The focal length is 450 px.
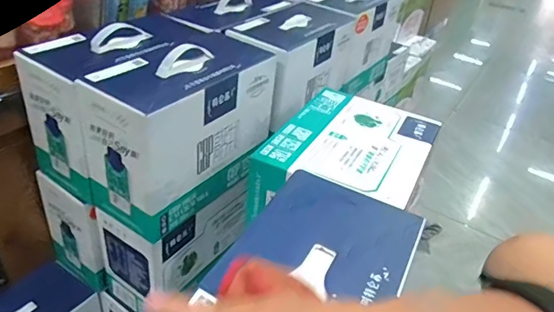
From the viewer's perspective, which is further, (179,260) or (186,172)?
(179,260)

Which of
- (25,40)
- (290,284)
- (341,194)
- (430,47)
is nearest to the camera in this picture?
(290,284)

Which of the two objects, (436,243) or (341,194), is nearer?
(341,194)

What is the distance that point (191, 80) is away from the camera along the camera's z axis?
594 mm

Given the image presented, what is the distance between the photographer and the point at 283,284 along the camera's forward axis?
0.295m

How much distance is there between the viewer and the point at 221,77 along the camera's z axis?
60.8 cm

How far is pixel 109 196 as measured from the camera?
0.635m

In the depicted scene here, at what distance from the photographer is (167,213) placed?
622mm

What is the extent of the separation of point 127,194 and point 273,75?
0.953 feet

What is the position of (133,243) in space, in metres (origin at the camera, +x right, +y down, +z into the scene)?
(-0.212, 0.129, 0.656)

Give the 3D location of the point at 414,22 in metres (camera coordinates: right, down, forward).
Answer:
(0.584, -0.568, 1.888)

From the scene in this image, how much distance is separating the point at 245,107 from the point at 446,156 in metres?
1.117

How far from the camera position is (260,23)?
32.37 inches

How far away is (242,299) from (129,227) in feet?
1.336

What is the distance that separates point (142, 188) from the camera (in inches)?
22.44

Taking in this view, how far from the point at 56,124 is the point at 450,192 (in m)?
1.252

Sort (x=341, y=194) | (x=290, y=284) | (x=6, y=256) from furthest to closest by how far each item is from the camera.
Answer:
(x=6, y=256)
(x=341, y=194)
(x=290, y=284)

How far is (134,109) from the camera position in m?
0.515

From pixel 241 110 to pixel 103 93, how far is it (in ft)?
0.684

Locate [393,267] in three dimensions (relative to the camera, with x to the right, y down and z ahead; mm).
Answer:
(90, 87, 347)

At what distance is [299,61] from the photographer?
2.543ft

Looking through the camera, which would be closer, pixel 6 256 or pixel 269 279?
pixel 269 279

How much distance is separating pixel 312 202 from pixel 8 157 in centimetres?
54.6
